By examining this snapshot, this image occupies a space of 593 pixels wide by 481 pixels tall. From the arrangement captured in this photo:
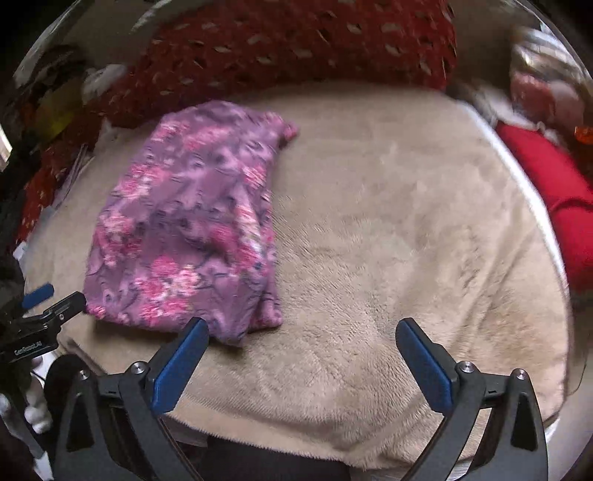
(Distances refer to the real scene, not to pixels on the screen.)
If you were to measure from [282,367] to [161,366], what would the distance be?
0.099 meters

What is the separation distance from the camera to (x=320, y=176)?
0.209m

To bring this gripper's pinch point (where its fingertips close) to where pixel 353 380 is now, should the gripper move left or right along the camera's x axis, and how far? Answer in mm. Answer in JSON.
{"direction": "right", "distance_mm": 36}

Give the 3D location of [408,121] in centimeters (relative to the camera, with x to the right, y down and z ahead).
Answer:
(15.3, -17.7, 25.1)

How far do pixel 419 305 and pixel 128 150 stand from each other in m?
0.553

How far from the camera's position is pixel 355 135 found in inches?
9.39

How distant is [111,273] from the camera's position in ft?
0.564

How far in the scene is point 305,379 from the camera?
0.458ft

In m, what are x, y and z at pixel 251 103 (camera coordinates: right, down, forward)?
(-0.084, -0.257, 0.334)

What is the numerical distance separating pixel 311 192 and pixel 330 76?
38.2 centimetres

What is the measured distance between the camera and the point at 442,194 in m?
0.182

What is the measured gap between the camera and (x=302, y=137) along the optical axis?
0.799 ft

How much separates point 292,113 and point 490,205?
0.280 metres

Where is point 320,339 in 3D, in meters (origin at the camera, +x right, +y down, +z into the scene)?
(0.015, 0.064, 0.151)

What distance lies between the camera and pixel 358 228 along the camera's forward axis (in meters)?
0.180

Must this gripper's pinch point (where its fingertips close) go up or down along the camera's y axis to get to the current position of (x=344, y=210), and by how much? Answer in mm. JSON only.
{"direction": "up", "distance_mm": 70}

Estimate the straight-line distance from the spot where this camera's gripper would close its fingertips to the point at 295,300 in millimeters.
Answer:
37

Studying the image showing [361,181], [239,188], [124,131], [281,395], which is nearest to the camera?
[281,395]

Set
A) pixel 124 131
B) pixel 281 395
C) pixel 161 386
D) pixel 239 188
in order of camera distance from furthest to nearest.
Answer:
1. pixel 124 131
2. pixel 239 188
3. pixel 281 395
4. pixel 161 386

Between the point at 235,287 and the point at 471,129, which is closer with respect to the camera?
the point at 235,287

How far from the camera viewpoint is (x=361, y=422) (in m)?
0.119

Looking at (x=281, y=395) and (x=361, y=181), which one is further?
(x=361, y=181)

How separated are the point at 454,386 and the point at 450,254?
13.0cm

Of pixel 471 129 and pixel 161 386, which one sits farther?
pixel 471 129

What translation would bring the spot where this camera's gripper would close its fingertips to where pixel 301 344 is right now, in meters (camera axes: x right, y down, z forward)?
(0.001, 0.031, 0.022)

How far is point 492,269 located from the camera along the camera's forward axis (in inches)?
5.45

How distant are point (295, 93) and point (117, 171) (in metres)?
0.361
